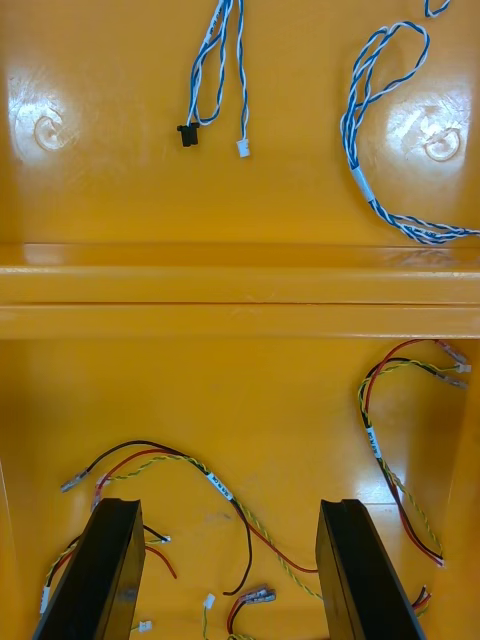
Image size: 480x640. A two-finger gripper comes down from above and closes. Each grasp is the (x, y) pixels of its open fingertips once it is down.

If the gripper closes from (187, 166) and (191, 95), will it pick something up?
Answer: No

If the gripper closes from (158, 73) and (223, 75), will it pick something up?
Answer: No

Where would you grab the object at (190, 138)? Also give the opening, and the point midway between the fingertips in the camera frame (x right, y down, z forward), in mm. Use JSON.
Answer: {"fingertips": [[156, 128], [219, 134]], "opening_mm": 32, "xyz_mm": [-22, -97, 201]}

